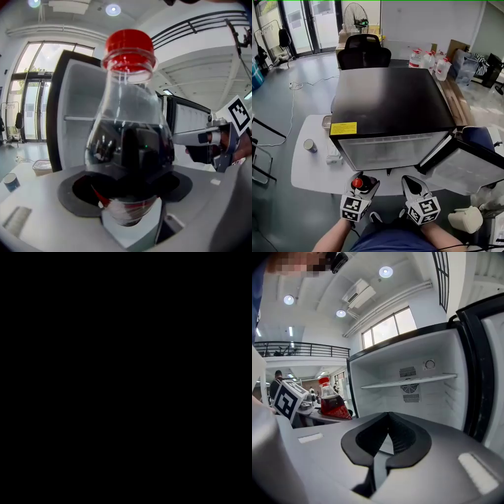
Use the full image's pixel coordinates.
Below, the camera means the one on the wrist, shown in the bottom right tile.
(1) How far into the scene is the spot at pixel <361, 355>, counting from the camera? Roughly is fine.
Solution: About 27 cm
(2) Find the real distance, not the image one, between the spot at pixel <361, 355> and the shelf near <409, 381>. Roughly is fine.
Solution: About 19 cm
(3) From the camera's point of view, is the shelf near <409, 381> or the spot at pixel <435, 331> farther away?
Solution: The shelf near <409, 381>
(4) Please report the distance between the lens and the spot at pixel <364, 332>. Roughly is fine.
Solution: About 450 cm
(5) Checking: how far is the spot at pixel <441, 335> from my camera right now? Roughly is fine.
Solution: About 13 cm
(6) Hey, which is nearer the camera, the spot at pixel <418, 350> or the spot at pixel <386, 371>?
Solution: The spot at pixel <418, 350>
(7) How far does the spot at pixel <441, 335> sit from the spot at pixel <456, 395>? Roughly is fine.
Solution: About 17 cm
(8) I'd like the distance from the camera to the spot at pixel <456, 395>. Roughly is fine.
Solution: About 14 cm
